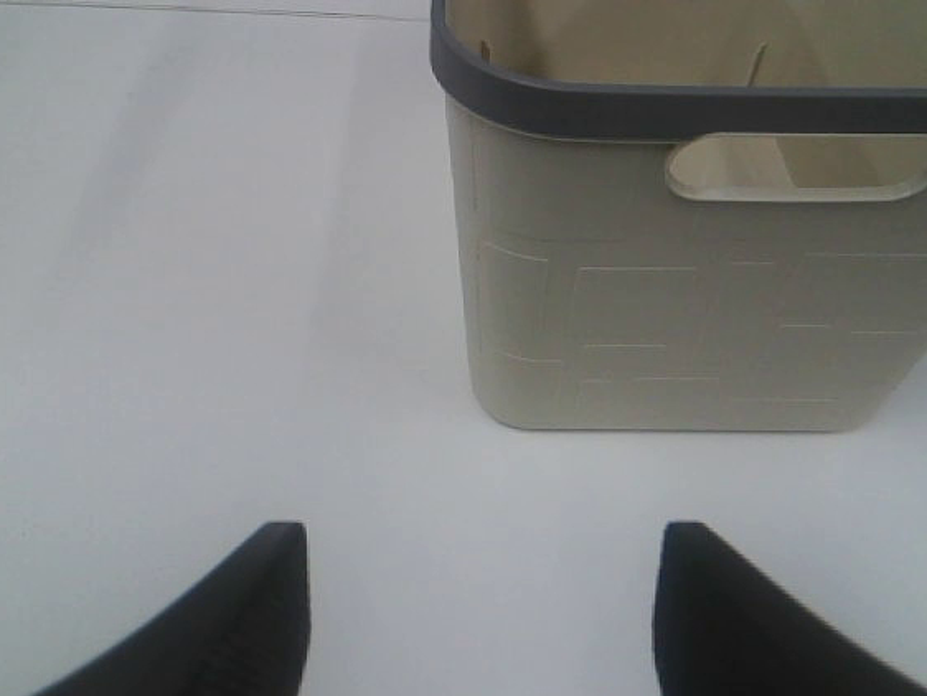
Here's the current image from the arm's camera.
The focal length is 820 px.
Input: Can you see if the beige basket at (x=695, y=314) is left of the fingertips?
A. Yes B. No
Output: B
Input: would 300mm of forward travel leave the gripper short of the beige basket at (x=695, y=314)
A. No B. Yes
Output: A
